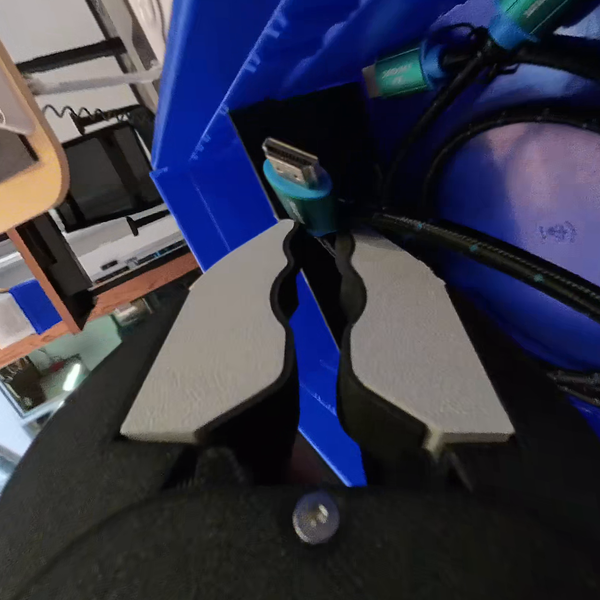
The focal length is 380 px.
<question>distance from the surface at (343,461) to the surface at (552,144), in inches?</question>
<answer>Around 7.8 in.</answer>
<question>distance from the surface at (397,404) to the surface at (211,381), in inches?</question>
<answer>Around 1.4 in.</answer>
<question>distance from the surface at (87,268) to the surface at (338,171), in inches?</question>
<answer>Around 164.5 in.</answer>
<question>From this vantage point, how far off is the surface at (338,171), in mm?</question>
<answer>It's 183 mm away.</answer>
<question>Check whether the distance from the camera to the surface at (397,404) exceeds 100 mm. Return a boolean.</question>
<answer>False</answer>
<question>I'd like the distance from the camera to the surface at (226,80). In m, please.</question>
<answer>Roughly 0.127 m.</answer>
